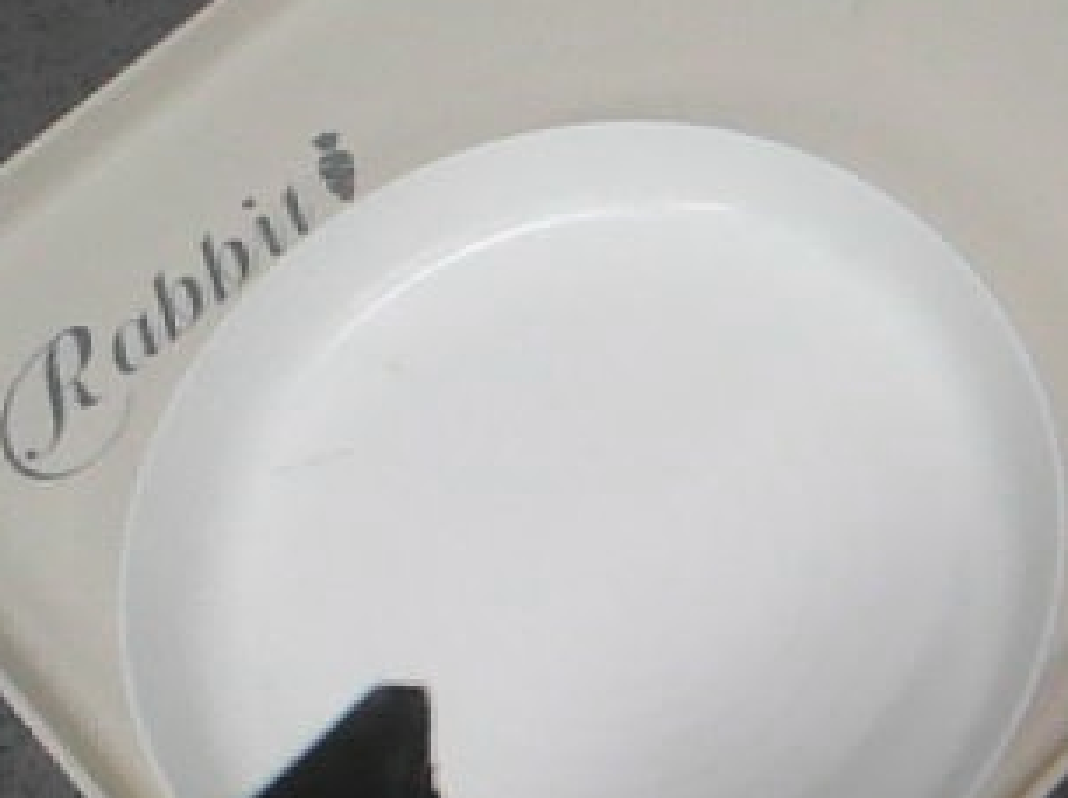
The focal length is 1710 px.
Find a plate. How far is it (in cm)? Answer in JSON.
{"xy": [621, 439], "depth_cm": 35.7}
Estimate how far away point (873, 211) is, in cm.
35.7
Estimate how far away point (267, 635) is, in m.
0.35
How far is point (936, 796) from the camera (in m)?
0.31
